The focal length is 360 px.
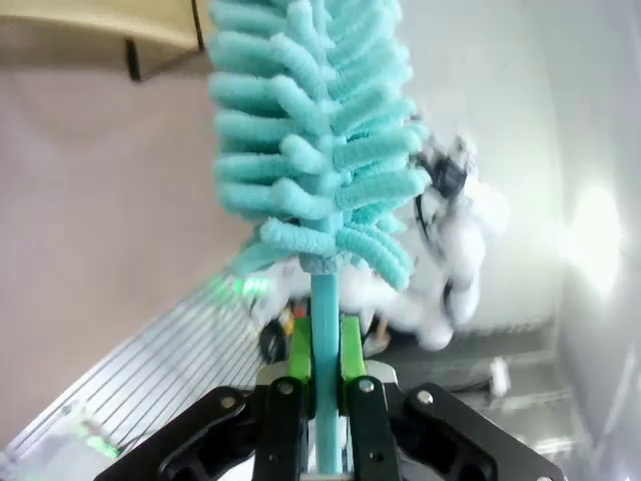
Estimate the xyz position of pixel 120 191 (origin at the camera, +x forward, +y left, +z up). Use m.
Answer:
(0.532, 0.329, 0.089)

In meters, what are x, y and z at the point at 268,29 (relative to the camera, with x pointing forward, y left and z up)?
(0.104, 0.017, 0.071)

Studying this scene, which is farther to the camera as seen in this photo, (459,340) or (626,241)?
(459,340)

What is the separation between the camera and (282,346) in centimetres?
124.0

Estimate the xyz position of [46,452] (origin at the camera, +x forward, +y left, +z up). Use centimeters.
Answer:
(40.5, 45.6, -34.3)

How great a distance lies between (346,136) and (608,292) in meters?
2.97

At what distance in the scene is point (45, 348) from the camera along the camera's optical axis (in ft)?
1.21

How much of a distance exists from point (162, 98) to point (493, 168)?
130.78 inches

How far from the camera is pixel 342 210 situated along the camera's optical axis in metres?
0.11

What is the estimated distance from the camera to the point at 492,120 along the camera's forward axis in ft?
10.11

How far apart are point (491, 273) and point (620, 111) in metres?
2.34

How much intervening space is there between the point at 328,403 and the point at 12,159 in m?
0.49

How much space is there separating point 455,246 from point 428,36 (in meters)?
3.11

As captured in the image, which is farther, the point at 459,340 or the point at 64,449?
the point at 459,340

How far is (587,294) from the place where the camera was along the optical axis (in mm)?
2552

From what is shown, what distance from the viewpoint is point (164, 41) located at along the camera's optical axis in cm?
42.7

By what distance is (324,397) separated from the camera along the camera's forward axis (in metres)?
0.12

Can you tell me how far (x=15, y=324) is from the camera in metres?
0.33

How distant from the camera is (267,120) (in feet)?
0.35

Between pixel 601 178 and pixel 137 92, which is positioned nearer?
pixel 137 92

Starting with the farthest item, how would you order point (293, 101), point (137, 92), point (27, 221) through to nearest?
1. point (137, 92)
2. point (27, 221)
3. point (293, 101)

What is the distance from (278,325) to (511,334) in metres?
3.39

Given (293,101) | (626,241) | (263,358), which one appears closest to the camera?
(293,101)
